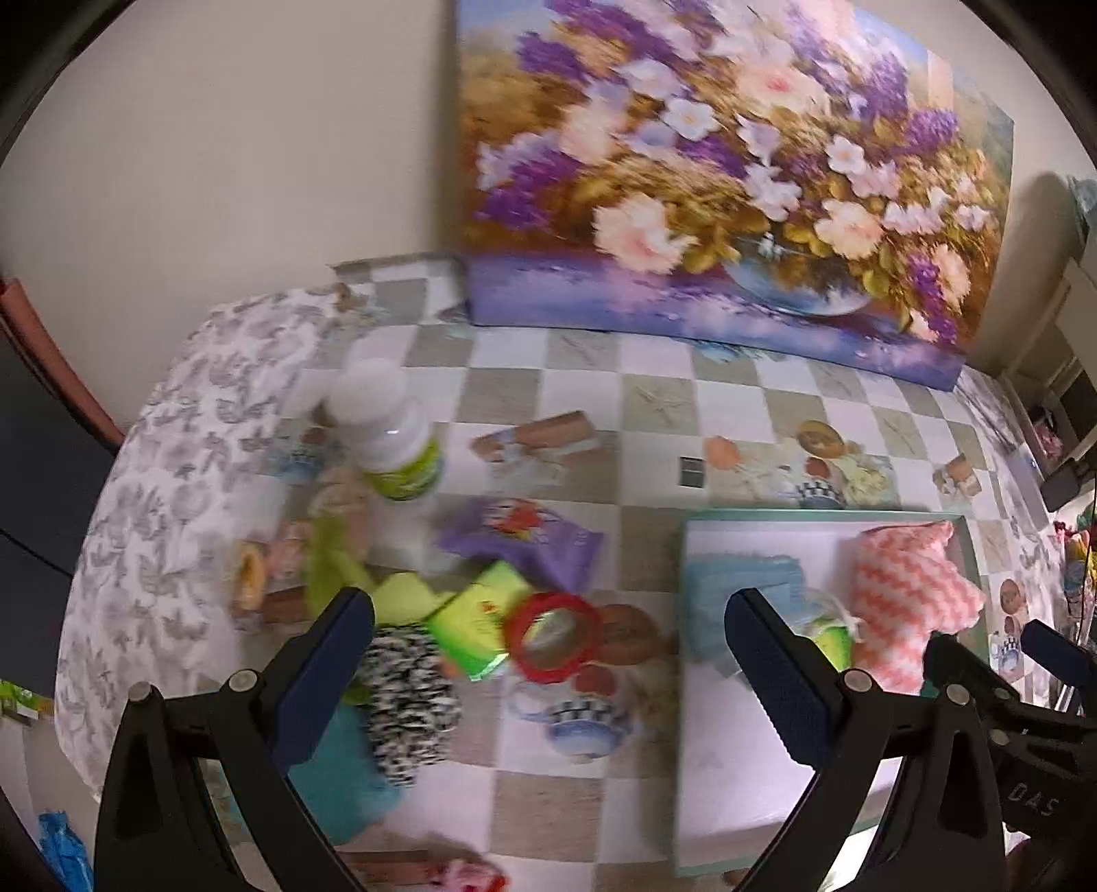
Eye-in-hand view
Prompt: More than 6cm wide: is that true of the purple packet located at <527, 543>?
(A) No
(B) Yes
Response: (A) No

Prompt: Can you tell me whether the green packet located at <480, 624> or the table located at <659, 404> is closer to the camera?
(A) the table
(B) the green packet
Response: (B) the green packet

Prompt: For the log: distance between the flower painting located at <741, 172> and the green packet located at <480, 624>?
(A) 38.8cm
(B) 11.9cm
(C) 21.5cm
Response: (A) 38.8cm

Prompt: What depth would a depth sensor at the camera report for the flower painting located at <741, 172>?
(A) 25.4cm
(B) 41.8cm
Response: (A) 25.4cm

